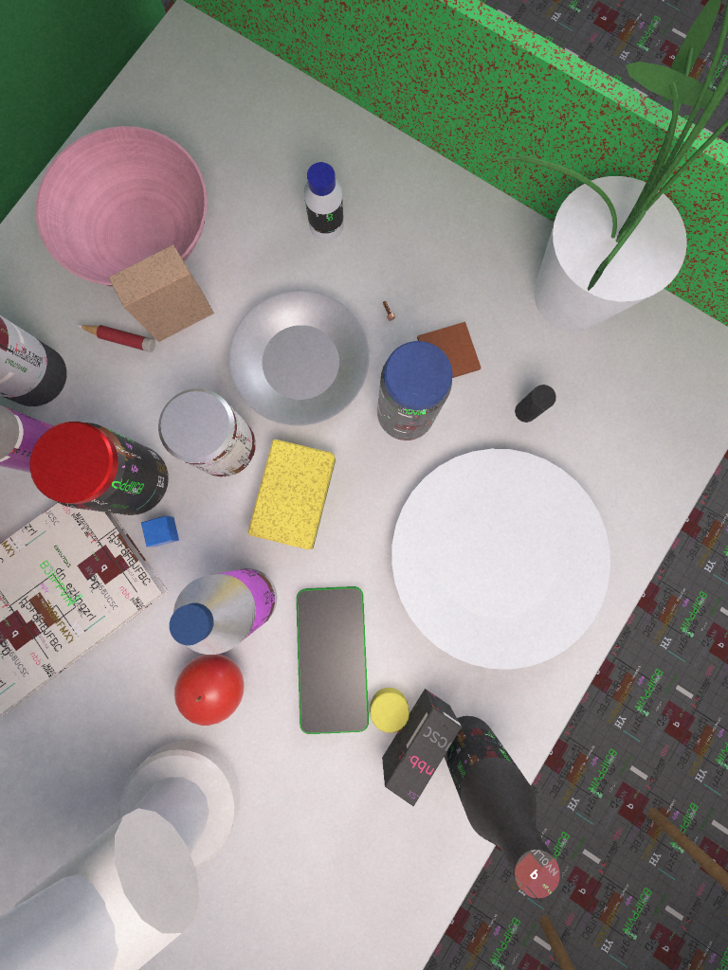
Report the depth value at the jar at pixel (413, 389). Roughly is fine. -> 48 centimetres
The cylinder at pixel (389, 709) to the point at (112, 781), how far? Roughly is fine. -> 31 centimetres
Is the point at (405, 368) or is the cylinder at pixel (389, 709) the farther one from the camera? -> The cylinder at pixel (389, 709)
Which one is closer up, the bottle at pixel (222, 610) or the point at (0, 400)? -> The bottle at pixel (222, 610)
